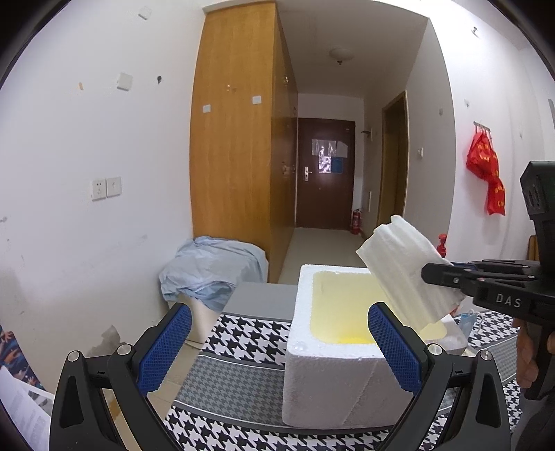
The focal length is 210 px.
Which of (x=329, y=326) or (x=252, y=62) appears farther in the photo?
(x=252, y=62)

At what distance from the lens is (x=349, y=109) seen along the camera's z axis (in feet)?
10.454

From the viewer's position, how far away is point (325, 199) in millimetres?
3771

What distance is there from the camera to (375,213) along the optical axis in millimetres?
2852

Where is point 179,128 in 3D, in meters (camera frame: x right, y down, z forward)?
(-0.656, -0.743, 1.153)

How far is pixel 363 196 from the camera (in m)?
3.520

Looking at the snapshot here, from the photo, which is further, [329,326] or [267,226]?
[267,226]

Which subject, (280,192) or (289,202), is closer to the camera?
(280,192)

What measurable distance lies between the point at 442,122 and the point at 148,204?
204.4 centimetres

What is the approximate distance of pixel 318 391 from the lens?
158mm

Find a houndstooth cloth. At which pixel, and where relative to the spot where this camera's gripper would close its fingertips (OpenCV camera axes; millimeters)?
[236,350], offset (-75, 159, 207)

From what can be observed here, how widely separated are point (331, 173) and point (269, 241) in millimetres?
2660

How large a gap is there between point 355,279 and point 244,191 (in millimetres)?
1209

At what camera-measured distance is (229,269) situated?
116.9cm

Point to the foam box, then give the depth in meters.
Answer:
(330, 382), 0.151 meters

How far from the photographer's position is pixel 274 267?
1.786m

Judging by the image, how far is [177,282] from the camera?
1070 mm

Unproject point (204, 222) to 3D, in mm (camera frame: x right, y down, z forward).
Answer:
(-549, -138, 1495)

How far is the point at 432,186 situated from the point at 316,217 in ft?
8.543

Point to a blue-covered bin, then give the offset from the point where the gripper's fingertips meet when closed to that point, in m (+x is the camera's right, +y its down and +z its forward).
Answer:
[212, 271], offset (-0.372, 0.131, 1.010)

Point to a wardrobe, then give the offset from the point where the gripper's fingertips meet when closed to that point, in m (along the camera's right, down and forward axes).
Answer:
(236, 139), offset (-0.281, -0.706, 1.142)
